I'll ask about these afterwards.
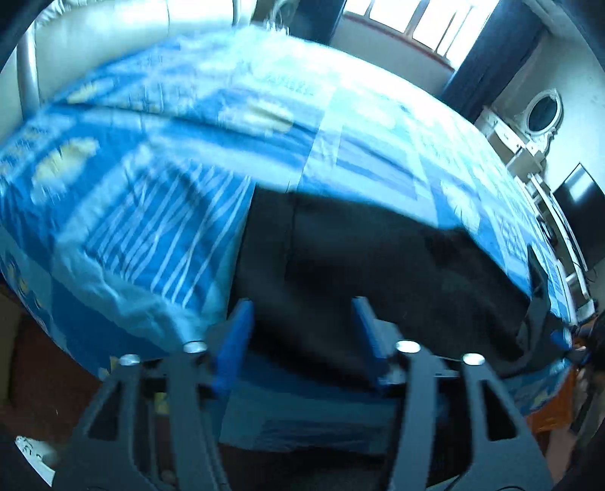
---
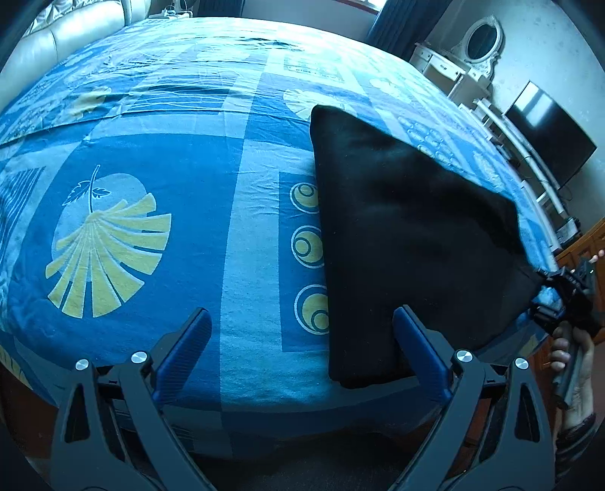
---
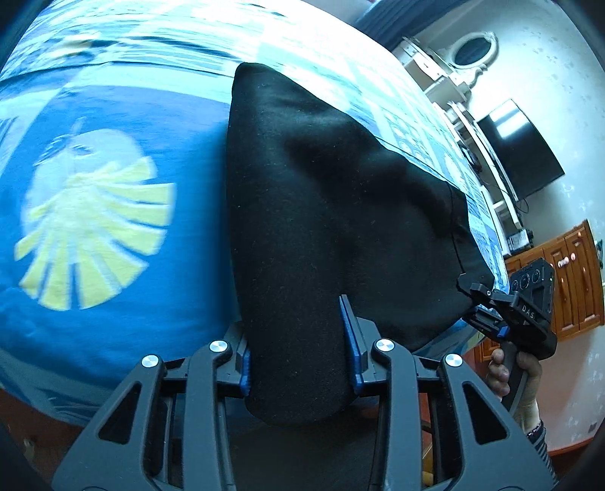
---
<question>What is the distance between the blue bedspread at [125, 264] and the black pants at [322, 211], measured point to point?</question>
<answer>4.6 inches</answer>
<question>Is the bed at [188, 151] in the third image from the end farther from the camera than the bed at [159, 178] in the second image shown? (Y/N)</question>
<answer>Y</answer>
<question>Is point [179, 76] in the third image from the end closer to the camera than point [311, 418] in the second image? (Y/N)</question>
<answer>N</answer>
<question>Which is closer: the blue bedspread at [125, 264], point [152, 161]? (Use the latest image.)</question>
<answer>the blue bedspread at [125, 264]</answer>
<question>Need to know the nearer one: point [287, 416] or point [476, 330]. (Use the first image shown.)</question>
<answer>point [287, 416]</answer>
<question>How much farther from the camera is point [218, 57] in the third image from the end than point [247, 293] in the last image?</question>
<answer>16.4 inches</answer>
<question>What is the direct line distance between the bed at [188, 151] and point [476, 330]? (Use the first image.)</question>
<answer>17.1 inches</answer>
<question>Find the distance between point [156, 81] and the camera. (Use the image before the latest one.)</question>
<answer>10.4 inches</answer>
